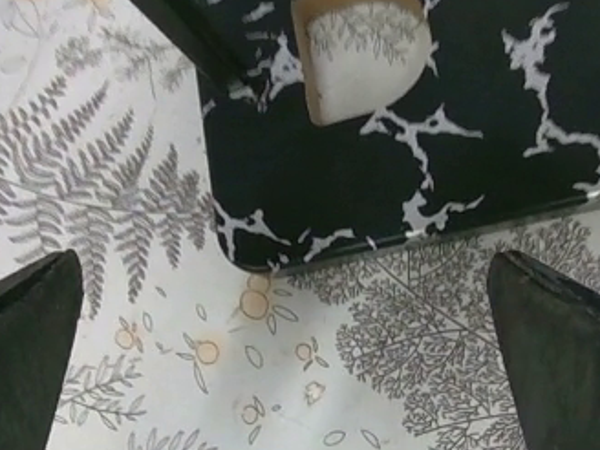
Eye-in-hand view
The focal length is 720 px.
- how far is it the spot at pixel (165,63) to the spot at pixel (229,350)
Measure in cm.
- 11.7 cm.
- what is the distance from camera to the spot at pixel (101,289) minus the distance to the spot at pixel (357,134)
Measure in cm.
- 3.8 cm.
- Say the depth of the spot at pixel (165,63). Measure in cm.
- 28.5 cm.
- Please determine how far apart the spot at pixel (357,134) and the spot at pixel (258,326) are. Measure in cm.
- 7.5 cm.
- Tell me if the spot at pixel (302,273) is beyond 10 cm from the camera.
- Yes.
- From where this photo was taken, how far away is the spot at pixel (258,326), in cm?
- 25.4 cm.
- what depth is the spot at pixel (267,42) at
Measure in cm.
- 25.2 cm.
